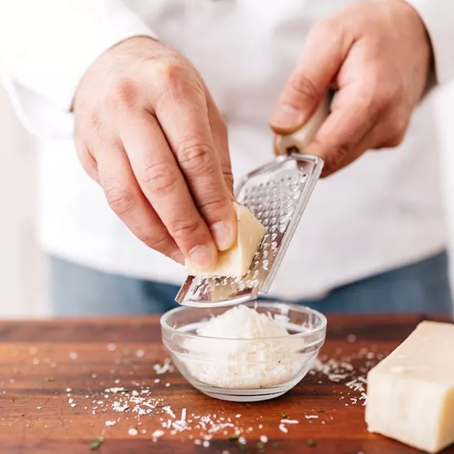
Operator: how far the grated cheese at x=244, y=354 from the metal cheese grater at x=273, y=211
Say it as you would aloud.
Robot: nine centimetres
Operator: Give me the depth of point x=203, y=5. Say it as you would aloud.
Robot: eighty centimetres
Operator: how far is point x=100, y=116 from the clear glass bowl at x=244, y=355 in real life
Say it as you would aloud.
Robot: seventeen centimetres
